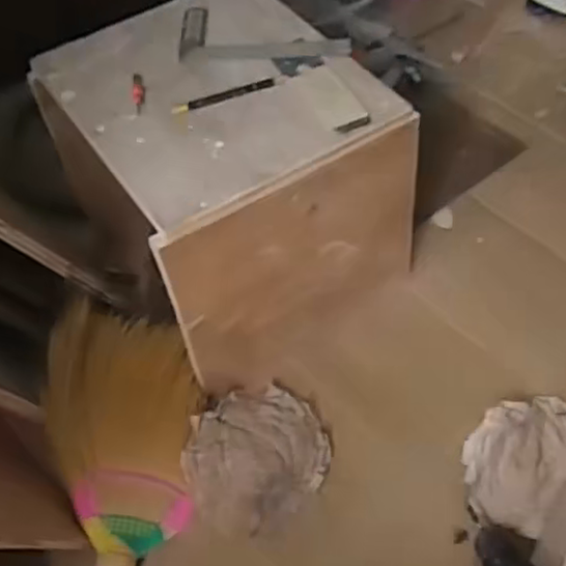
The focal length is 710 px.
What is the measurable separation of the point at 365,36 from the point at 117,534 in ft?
2.947

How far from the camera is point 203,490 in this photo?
2.740 ft

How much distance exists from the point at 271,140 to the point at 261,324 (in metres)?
0.245

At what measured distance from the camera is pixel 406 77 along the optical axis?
3.960ft

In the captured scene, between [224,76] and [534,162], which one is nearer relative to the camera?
[224,76]

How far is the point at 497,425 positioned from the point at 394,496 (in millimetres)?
148

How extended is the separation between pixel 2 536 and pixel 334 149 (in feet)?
1.649

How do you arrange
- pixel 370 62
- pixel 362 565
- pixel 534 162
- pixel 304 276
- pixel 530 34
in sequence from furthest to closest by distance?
pixel 530 34 → pixel 370 62 → pixel 534 162 → pixel 304 276 → pixel 362 565

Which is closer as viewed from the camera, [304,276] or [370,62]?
[304,276]

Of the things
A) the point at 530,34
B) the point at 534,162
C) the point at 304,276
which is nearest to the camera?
the point at 304,276

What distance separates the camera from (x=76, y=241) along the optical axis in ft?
3.927

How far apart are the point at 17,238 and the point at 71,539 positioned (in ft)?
1.107

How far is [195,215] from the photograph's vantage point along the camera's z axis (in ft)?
2.269

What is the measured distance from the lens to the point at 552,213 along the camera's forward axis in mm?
1062

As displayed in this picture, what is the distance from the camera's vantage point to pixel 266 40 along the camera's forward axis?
84.8 cm

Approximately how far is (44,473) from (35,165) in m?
0.636

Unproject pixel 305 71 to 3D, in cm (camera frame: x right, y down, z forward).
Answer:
(2.5, -23.3, 79.8)

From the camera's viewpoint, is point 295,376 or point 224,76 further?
point 295,376

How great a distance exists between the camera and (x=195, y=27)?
0.864 metres

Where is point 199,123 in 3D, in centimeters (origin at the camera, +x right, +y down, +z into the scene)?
(-8.8, -16.8, 76.8)

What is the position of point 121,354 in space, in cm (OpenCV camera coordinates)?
(-20.2, 8.9, 89.4)

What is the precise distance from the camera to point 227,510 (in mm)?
826

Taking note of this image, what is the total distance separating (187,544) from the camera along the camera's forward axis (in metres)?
0.802
